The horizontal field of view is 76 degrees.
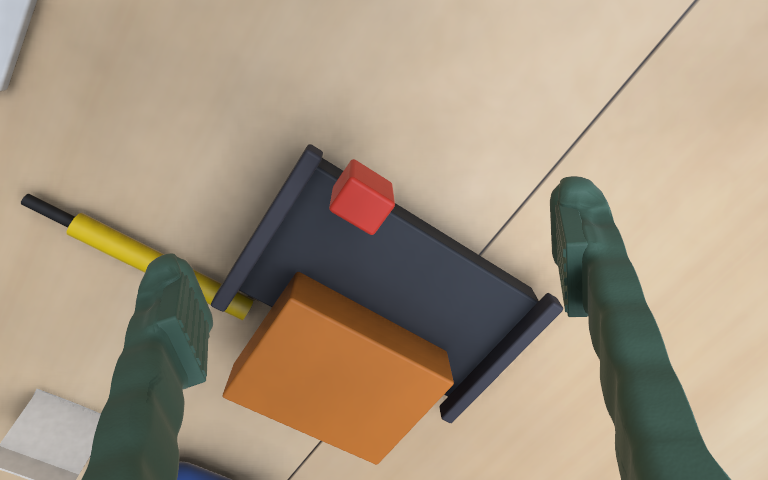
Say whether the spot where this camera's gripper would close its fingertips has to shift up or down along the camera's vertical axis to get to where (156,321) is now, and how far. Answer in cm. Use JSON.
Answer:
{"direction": "down", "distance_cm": 1.8}

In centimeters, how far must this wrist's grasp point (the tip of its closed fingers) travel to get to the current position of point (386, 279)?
14.0

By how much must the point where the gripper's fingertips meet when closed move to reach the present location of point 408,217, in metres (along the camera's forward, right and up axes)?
(0.129, 0.019, 0.019)

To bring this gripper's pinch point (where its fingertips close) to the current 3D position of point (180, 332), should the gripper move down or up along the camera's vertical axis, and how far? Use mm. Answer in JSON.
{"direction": "down", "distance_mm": 21}

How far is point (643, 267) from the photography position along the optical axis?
343 millimetres

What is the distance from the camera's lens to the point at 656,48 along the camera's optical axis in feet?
0.91

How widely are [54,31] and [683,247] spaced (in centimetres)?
40.8

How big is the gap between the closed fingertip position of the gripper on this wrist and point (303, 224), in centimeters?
12.8

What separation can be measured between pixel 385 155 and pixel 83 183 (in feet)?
0.61

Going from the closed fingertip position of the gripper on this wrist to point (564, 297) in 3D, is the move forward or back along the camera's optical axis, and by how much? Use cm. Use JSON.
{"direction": "back", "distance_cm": 3.4}

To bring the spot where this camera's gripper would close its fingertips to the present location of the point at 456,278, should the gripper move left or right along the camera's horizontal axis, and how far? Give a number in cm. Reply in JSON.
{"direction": "right", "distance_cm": 5.1}

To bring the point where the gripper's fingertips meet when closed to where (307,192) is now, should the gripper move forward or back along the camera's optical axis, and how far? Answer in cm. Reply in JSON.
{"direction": "forward", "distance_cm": 11.0}

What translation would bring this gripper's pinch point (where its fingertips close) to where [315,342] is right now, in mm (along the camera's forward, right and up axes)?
(118, -37, -56)

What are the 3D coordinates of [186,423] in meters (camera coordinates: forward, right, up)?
(0.395, -0.159, -0.148)

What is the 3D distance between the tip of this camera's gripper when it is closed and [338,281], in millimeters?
142

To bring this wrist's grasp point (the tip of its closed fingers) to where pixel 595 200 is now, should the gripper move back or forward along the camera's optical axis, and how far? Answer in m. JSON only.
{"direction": "back", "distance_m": 0.025}

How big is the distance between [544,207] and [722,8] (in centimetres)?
14.3

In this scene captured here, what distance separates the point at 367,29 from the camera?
0.883 feet

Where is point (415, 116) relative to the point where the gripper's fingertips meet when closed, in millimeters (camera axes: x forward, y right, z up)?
(114, 23, 79)

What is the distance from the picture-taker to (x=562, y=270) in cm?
14.4
